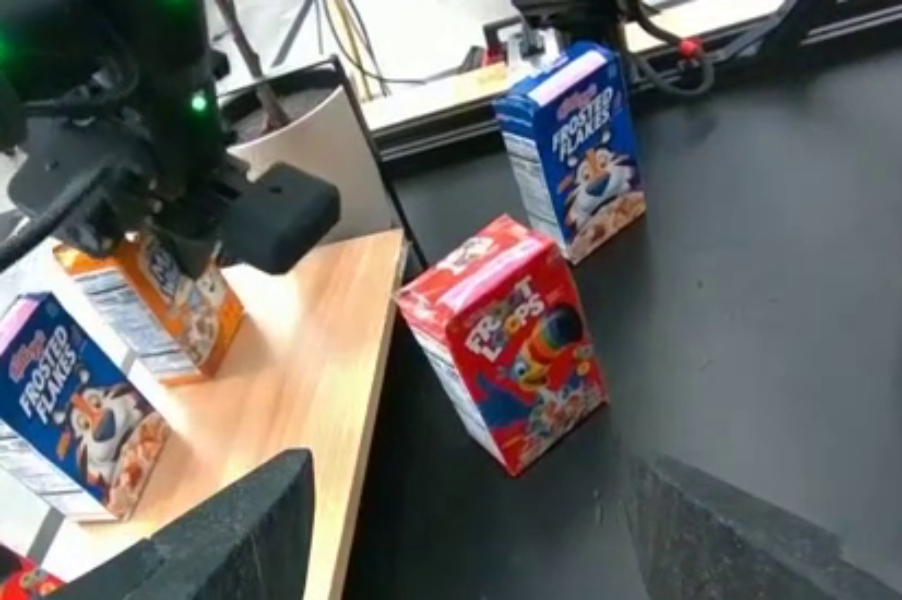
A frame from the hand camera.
(1) Does a forward translation of 40 centimeters leave the gripper's fingertips short of the point level with the red box at (492, 306)? Write 1 for yes and 0 for no.
Solution: 0
(2) Toward the blue cereal box at (564, 110), how far does the red box at (492, 306) need to go in each camera direction: left/right, up/down, forward/back?
Solution: 5.6 centimeters to the right, 12.6 centimeters up and 9.9 centimeters forward
